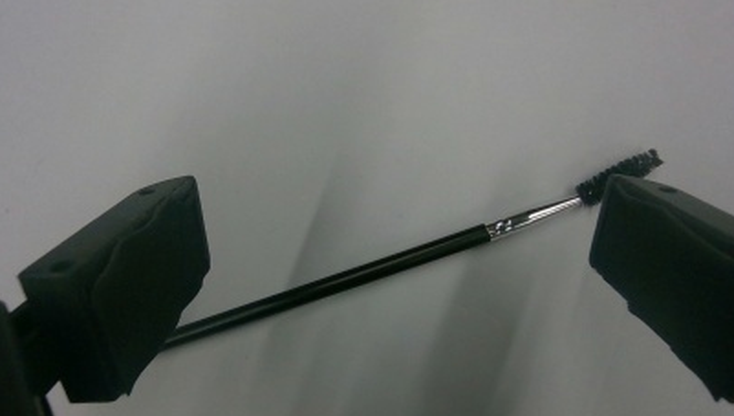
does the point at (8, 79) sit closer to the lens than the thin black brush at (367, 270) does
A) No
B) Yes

A)

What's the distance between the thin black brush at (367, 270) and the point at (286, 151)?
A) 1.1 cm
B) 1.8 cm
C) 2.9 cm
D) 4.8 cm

D)

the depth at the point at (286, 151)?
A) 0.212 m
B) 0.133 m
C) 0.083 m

B)

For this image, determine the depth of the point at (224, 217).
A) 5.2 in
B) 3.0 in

A)

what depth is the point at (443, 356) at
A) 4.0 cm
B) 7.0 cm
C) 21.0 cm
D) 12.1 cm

D)

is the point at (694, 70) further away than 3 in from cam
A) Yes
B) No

A)

